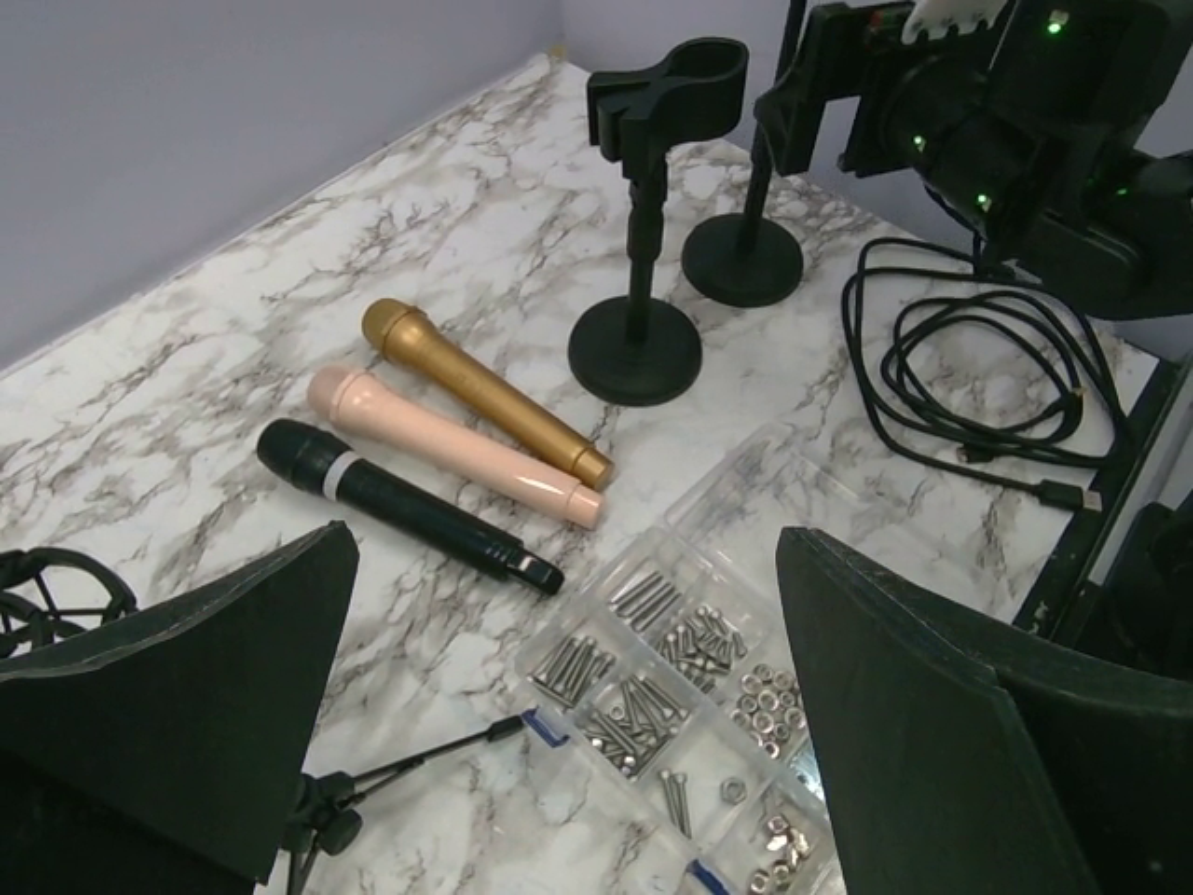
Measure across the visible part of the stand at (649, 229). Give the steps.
Physical size: about 24.7 cm
Endpoints: (630, 406), (669, 55)
Apparent size = sqrt((669 - 630)^2 + (406 - 55)^2) = 353 px
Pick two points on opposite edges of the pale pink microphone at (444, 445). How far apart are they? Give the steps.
Physical size: about 23.3 cm
Endpoints: (312, 379), (595, 521)
Apparent size = sqrt((595 - 312)^2 + (521 - 379)^2) = 317 px
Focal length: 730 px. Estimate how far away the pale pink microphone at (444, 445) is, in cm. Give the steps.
Depth = focal length * physical size / apparent size = 730 * 23.3 / 317 = 53.7 cm
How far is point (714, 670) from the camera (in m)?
0.464
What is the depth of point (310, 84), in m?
0.663
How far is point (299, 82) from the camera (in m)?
0.654
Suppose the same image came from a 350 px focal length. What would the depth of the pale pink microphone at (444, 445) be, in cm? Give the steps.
Depth = focal length * physical size / apparent size = 350 * 23.3 / 317 = 25.7 cm
